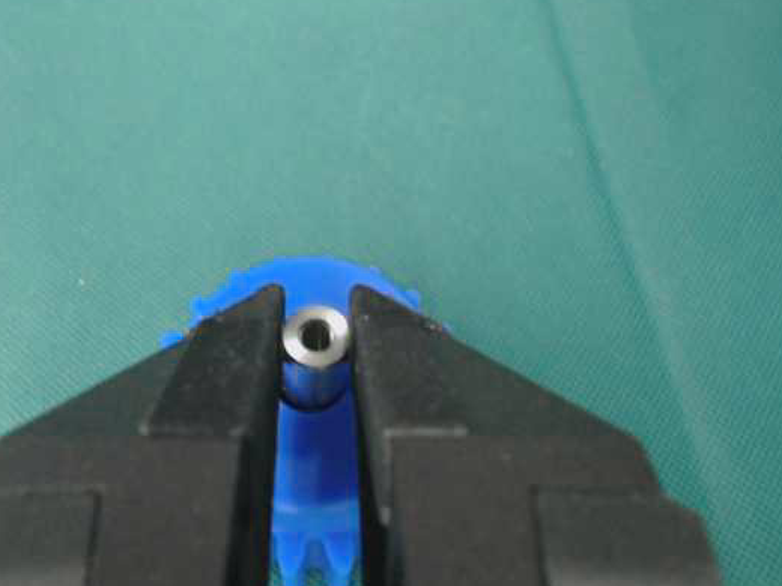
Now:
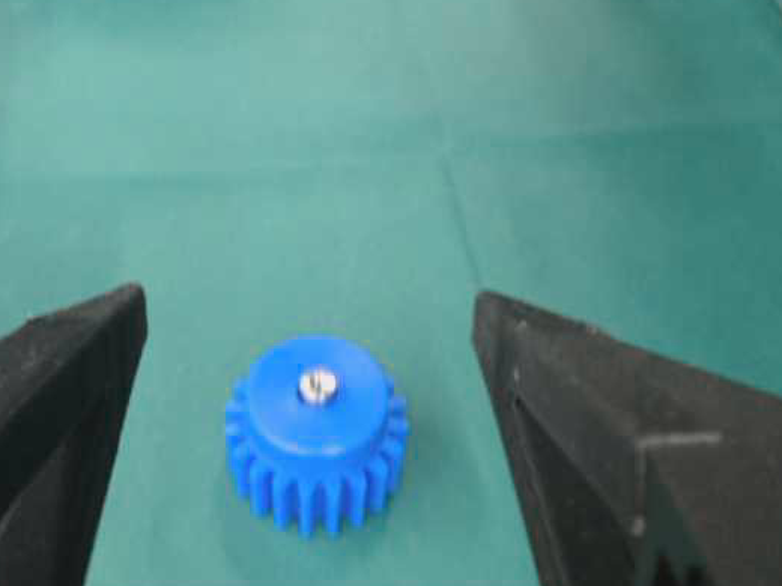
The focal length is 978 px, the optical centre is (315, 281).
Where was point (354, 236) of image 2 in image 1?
[373, 40]
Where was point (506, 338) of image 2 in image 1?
on the gripper
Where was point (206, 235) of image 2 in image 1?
[129, 38]
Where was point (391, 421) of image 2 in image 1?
hidden
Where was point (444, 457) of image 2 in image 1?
hidden
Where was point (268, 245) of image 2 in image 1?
[231, 57]
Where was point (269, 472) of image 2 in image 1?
hidden
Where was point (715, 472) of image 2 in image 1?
on the gripper
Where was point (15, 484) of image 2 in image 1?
on the gripper
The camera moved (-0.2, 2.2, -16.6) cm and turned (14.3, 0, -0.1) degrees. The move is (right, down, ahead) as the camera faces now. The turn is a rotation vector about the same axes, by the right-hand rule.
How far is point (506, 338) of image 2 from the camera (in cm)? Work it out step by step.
In image 1: it moves with the camera, so can't triangulate
Depth ≈ 13.8 cm
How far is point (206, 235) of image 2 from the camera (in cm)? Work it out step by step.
In image 1: (129, 38)
Lens distortion: small
With the camera's turn undone = (129, 38) rotated by (-14.3, 0, 0.1) degrees = (135, 287)
Disparity in x = 135 - 206 = -71 px
Pixels from centre = 135 - 315 = -180 px
Depth = (focal length * move right - pixels from centre * move ahead) / disparity = (978 * (-0.2) - (-180) * (-16.6)) / (-71) = (-195.6 - 2988) / (-71) = -3183.6 / (-71) = 44.8 cm
